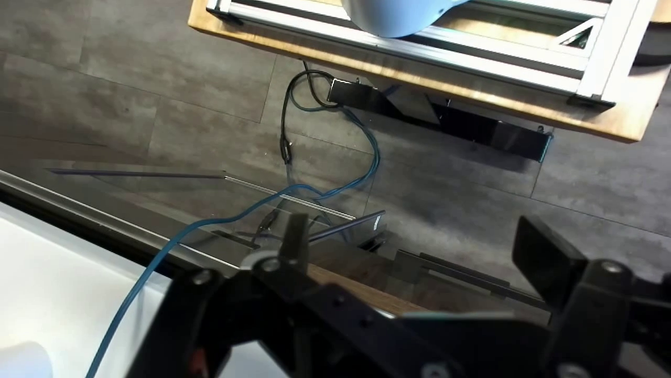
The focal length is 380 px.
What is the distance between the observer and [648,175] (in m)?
1.007

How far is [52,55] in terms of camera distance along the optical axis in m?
1.718

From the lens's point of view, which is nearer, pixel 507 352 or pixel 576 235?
pixel 507 352

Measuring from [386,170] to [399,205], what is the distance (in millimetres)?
121

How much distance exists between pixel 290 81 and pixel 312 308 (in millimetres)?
1321

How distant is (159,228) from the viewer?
55.6cm

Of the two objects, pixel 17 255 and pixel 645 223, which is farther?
pixel 645 223

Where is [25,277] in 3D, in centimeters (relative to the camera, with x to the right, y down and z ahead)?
(-41.7, 11.7, 51.3)

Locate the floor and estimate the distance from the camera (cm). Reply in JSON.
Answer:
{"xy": [445, 184], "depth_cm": 118.0}

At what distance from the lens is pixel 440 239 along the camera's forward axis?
1.188 m

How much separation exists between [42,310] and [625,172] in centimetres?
127.7

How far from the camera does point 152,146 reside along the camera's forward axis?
1.547 m

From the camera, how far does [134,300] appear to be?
1.492 feet

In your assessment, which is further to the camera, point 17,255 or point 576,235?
point 576,235

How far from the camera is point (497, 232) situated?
113.1 cm

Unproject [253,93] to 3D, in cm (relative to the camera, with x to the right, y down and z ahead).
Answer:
(-30.6, -35.0, 138.5)

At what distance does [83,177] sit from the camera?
726mm

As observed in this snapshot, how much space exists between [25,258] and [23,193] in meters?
0.122
